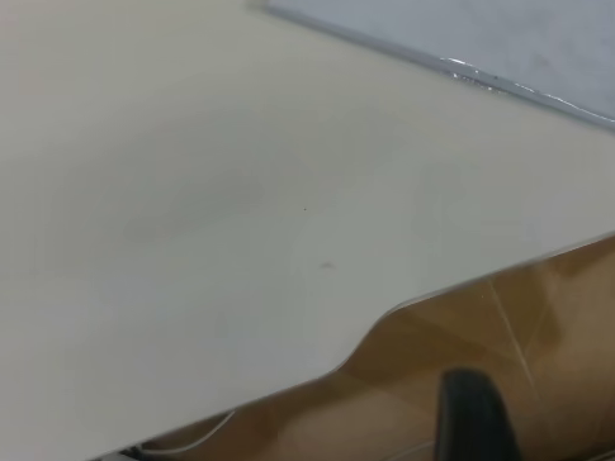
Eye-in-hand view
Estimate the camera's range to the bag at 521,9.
0.501 meters.
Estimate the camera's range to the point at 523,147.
0.476 meters.
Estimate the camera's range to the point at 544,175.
0.472 meters.
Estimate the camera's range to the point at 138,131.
0.467 meters.
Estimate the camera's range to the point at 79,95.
0.471 meters.
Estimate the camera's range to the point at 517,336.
1.391 meters.
